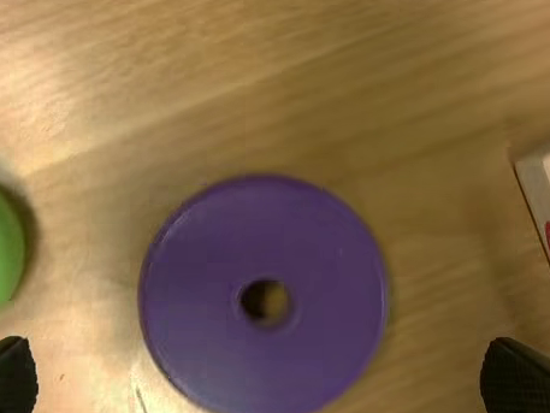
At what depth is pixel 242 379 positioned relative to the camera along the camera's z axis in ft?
0.461

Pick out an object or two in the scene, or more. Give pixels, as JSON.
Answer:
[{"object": "purple ring", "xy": [319, 300]}]

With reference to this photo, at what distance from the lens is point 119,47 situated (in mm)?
152

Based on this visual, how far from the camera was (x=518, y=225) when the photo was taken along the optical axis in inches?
6.59

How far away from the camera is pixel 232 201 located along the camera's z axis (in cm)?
13.9

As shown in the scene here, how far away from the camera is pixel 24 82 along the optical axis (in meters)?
0.149

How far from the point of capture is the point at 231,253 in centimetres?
13.9

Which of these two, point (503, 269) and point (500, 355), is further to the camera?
point (503, 269)

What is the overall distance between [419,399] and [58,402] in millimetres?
123

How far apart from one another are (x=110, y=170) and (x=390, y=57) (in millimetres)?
102

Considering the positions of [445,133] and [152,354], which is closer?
[152,354]

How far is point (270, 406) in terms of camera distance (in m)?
0.142

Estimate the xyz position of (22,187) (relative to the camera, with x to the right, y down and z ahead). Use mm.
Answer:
(-83, -6, 150)

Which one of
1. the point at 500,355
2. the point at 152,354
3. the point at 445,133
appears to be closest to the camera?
the point at 500,355

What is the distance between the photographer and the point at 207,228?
13.9 centimetres

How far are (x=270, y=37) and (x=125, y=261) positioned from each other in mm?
89

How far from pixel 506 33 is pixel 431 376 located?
12.1cm

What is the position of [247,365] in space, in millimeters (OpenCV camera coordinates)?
(-8, 47, 140)
